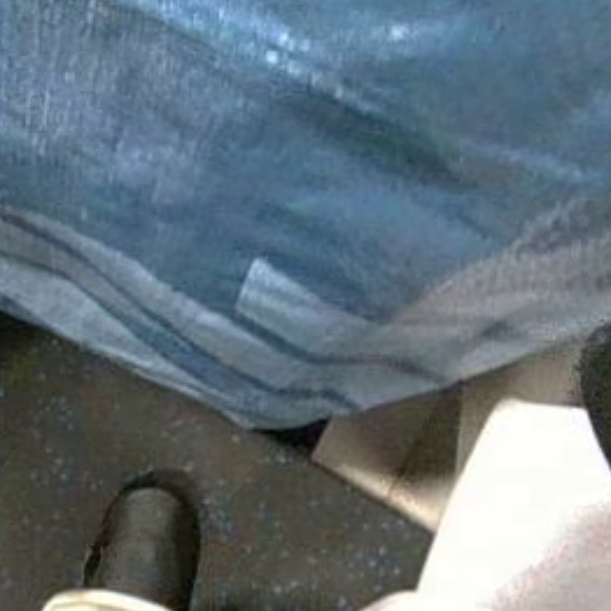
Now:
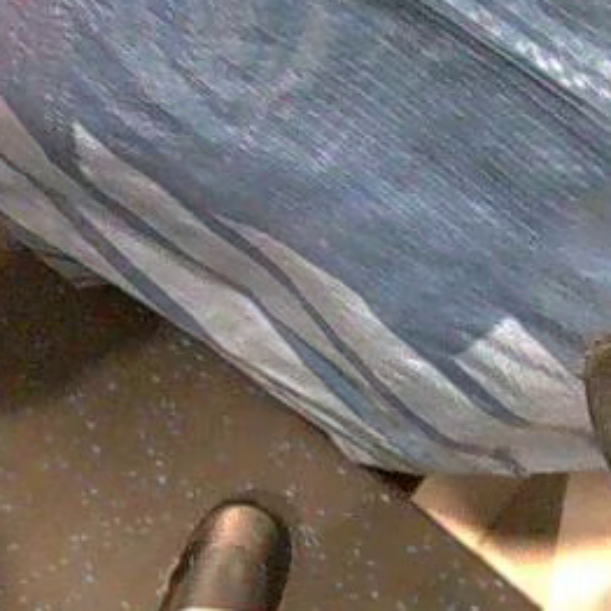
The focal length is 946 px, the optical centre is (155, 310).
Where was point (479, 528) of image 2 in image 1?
[389, 474]
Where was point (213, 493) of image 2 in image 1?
[115, 481]
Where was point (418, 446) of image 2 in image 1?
[262, 400]
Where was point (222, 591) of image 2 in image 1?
[136, 574]
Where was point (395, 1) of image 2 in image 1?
out of view
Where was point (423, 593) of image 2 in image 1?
[331, 544]
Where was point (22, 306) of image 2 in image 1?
out of view
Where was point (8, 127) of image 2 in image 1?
out of view
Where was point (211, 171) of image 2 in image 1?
out of view
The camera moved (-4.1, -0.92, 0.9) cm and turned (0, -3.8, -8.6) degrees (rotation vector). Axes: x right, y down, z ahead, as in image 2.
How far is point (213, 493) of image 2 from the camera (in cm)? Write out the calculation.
Same point in image 1: (115, 481)
Lens distortion: small
Corrected for the turn = (115, 481) rotated by (0, 3.8, 8.6) degrees = (152, 478)
Shift in x = 152 − 213 = -61 px
Pixels from centre = 152 − 155 = -3 px
Depth = (focal length × move right − pixels from centre × move ahead) / shift = (946 × (-4.1) − (-3) × 0.9) / (-61) = (-3878.6 − (-2.7)) / (-61) = -3875.9 / (-61) = 63.5 cm
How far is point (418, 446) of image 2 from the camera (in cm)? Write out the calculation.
Same point in image 1: (262, 400)
Lens distortion: small
Corrected for the turn = (262, 400) rotated by (0, 3.8, 8.6) degrees = (311, 421)
Shift in x = 311 − 418 = -107 px
Pixels from centre = 311 − 155 = 156 px
Depth = (focal length × move right − pixels from centre × move ahead) / shift = (946 × (-4.1) − 156 × 0.9) / (-107) = (-3878.6 − 140.4) / (-107) = -4019 / (-107) = 37.6 cm
